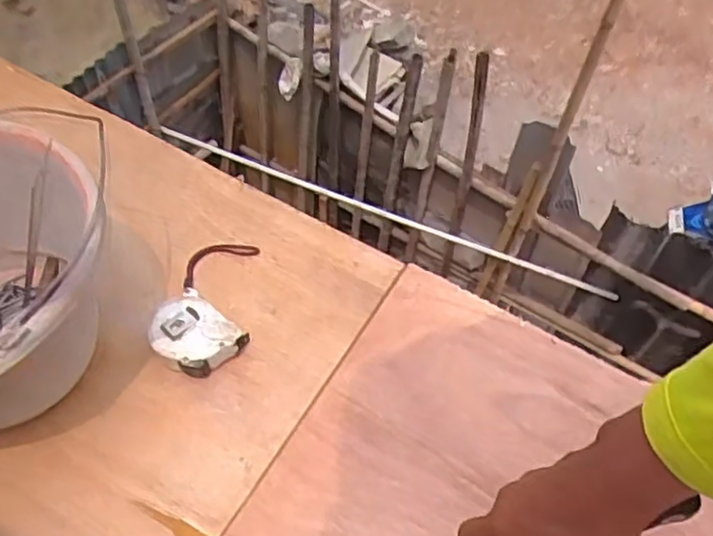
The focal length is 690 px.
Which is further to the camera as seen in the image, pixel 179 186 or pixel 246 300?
pixel 179 186

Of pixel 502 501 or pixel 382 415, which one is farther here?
pixel 382 415

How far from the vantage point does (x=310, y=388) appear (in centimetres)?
61.9

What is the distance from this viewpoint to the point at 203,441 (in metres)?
0.59

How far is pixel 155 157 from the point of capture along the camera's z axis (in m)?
0.75

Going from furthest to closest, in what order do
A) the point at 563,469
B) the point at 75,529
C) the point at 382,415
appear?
the point at 382,415 → the point at 75,529 → the point at 563,469

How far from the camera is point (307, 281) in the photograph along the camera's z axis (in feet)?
2.21

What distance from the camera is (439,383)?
0.63m

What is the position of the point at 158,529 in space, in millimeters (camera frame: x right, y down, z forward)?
(-156, 206, 540)

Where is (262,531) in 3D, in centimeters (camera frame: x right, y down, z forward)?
(-7.5, 21.1, 55.0)

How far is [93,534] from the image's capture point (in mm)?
541

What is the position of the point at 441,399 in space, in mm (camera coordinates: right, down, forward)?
(77, 118, 617)

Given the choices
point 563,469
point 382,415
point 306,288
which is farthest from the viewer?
point 306,288

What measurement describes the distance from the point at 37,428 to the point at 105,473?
0.08 metres

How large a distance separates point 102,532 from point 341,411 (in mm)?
215

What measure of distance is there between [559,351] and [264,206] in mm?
327

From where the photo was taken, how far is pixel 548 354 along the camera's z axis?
0.63 m

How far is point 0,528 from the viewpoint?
0.54m

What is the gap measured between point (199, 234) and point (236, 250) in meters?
0.04

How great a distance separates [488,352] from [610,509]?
26.2cm

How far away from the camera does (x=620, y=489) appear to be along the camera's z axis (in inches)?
15.09

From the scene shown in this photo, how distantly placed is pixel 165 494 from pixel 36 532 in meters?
0.10

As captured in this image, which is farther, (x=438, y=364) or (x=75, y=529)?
(x=438, y=364)
